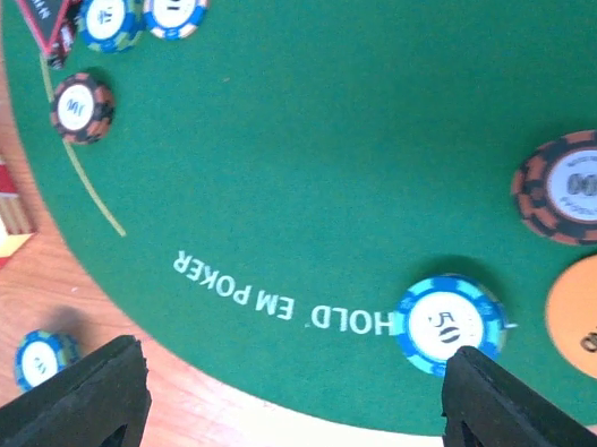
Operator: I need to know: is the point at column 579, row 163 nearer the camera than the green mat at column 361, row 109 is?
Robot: yes
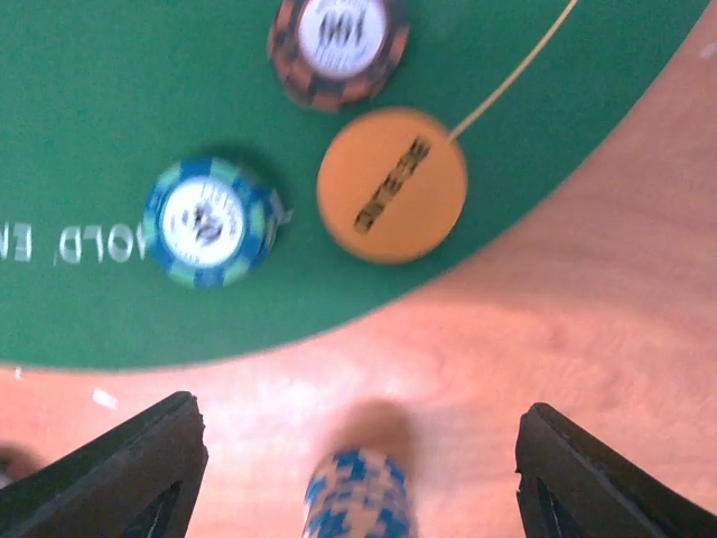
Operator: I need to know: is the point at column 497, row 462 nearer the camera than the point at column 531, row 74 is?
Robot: no
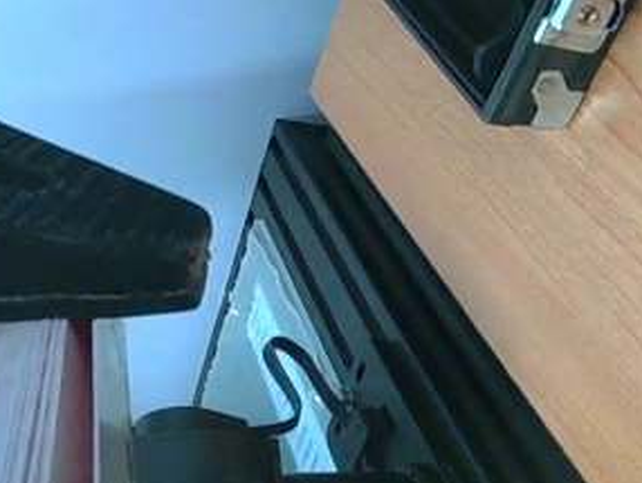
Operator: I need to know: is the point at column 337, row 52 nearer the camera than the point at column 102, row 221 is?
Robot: no
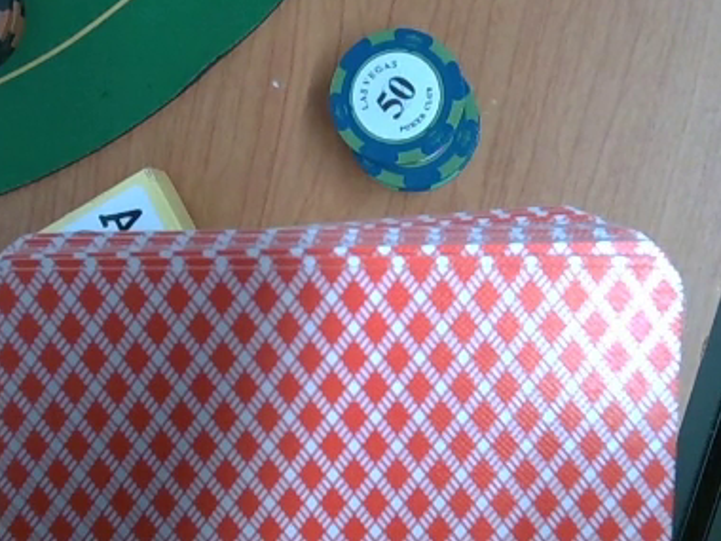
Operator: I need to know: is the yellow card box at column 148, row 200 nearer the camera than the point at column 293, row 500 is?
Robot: no
